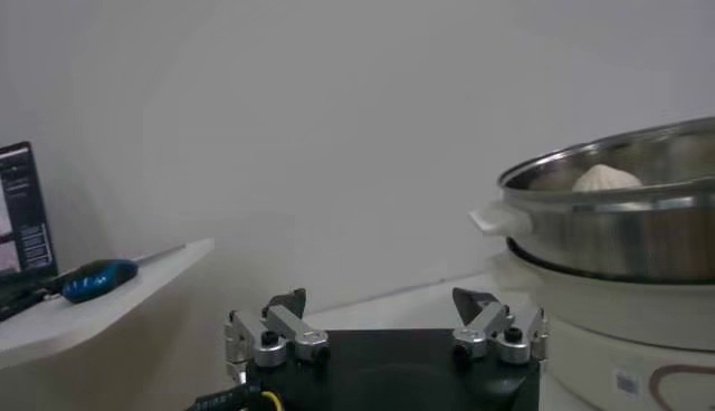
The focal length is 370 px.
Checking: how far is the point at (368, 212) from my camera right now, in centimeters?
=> 69.7
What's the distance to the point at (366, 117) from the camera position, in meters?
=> 0.666
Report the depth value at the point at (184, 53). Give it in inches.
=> 26.1
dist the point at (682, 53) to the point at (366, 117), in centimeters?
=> 53.6
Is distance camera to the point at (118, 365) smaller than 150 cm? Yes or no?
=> Yes
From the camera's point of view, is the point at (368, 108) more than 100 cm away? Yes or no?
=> No
